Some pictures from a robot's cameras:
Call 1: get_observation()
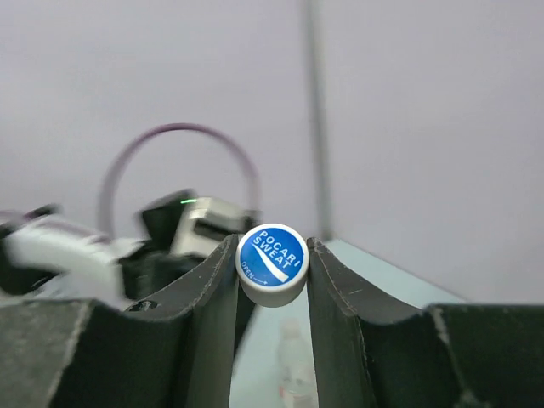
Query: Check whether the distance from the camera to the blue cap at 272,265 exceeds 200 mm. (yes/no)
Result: No.
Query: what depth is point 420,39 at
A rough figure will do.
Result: 714 mm.
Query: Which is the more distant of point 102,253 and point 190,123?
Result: Point 190,123.
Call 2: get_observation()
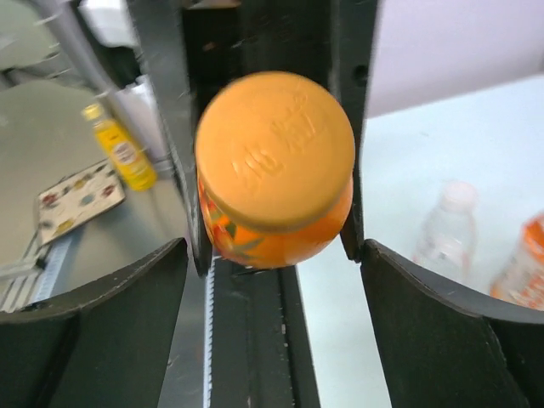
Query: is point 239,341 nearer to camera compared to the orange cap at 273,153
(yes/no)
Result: No.
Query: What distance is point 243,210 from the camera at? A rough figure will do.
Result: 79 mm.
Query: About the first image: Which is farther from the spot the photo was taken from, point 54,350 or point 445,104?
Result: Point 445,104.
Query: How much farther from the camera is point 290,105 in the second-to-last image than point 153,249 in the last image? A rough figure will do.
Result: 318 mm.
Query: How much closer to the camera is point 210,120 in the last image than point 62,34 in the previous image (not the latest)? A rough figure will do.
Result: 574 mm.
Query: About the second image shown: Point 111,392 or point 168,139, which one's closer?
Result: Point 111,392.
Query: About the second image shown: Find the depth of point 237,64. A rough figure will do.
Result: 150 mm.
